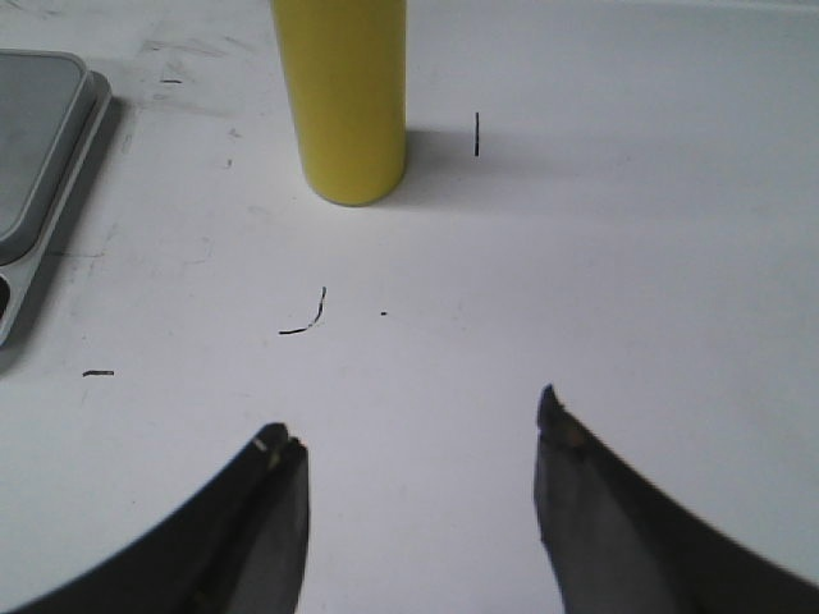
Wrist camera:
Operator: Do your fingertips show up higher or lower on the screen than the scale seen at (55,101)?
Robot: lower
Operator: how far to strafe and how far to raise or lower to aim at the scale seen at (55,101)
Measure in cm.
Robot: left by 20.8, up by 4.5
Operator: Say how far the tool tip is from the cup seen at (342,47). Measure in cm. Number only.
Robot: 21.5
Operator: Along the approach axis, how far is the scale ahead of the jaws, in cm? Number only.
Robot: 28.4
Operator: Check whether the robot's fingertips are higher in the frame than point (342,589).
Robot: yes
